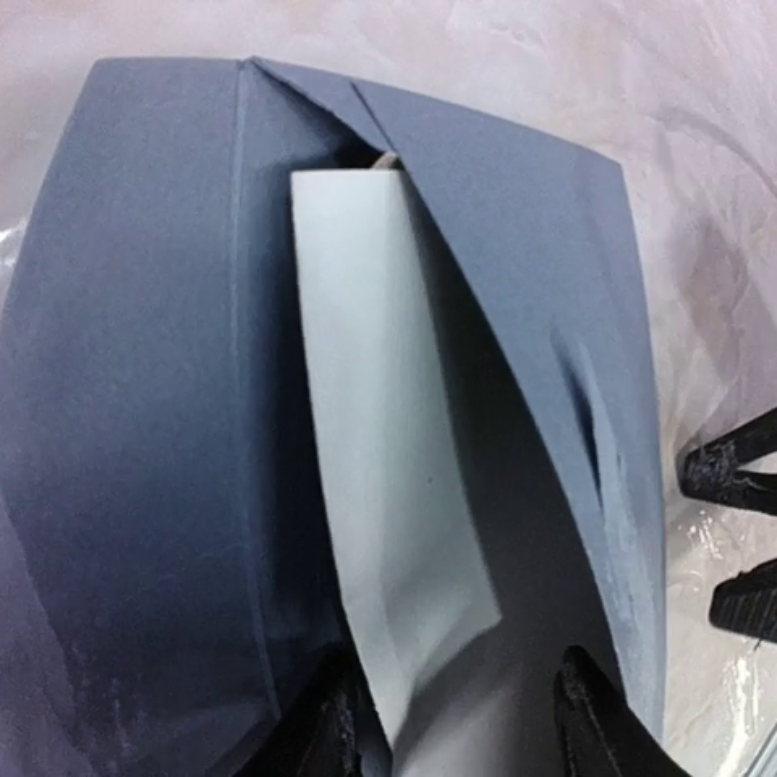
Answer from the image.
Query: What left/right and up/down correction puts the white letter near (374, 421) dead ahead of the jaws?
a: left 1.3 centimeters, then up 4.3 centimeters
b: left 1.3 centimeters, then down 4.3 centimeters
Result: a
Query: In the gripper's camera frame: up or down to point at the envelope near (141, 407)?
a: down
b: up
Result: b
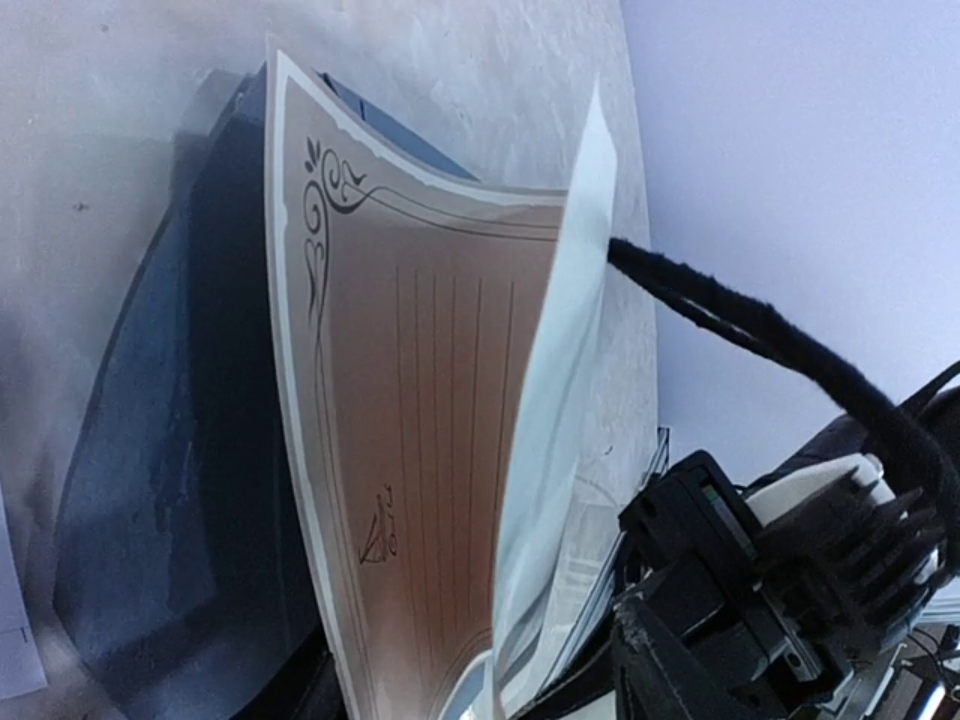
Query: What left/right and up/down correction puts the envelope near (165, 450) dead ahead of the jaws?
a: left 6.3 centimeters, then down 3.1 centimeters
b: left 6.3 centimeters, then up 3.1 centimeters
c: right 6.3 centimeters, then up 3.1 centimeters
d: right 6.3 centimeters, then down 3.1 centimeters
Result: b
